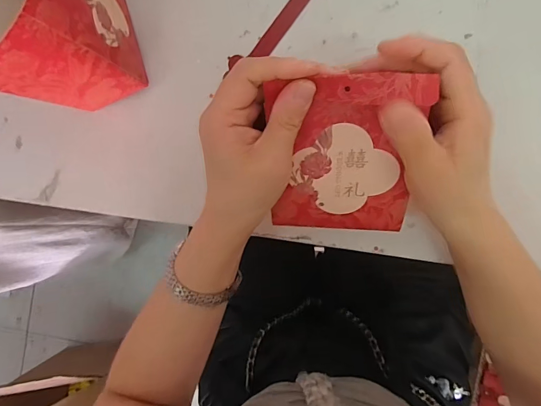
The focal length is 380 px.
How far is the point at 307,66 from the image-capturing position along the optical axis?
0.676 ft

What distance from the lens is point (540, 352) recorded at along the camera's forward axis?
28.4 centimetres

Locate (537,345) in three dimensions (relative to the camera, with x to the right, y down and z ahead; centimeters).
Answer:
(19.1, 9.9, 28.4)

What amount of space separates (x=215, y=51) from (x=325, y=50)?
10.4cm

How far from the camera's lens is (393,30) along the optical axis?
0.323 meters

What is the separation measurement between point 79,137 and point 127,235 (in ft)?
2.088

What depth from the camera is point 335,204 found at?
0.279 metres

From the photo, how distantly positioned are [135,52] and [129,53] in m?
0.019

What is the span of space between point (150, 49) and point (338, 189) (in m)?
0.228

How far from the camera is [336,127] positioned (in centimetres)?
24.0

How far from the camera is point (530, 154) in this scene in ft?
1.038

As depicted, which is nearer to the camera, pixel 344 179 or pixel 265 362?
pixel 344 179

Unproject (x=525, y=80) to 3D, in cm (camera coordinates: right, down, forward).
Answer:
(21.6, -10.5, 31.4)

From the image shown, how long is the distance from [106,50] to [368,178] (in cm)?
22.4

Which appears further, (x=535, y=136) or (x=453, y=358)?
(x=453, y=358)

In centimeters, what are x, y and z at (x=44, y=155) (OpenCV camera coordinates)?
(-22.4, -4.9, 36.5)

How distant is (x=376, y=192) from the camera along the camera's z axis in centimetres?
26.7

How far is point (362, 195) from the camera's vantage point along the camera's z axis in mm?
270

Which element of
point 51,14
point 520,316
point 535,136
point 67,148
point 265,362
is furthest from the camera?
point 265,362

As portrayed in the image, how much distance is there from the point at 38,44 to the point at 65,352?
1.100 meters

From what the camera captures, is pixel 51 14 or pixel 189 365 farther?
pixel 189 365

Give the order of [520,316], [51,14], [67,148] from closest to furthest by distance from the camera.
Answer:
[51,14] → [520,316] → [67,148]

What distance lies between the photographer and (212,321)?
1.095 feet
